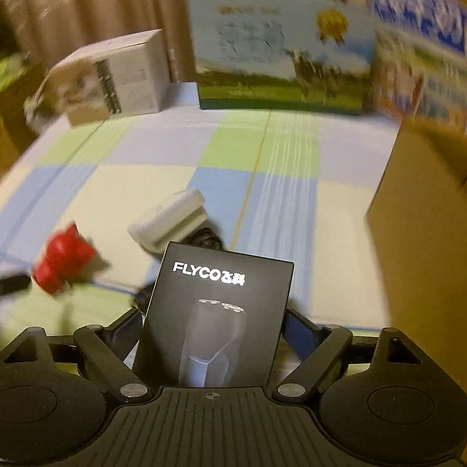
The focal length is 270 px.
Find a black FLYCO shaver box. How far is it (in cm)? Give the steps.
Position in the image: (212, 328)
Opposite edges: (149, 307), (278, 336)
Size in the image = √((278 - 149)² + (336 - 307)²) = 132 px
Actual size ≈ 6.4 cm
Depth = focal length × actual size / size in the image = 270 × 6.4 / 132 = 13.1 cm
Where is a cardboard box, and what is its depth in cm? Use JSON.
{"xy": [433, 213], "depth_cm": 12.8}
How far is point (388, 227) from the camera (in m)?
0.196
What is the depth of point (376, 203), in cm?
22.1
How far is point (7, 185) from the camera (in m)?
0.353
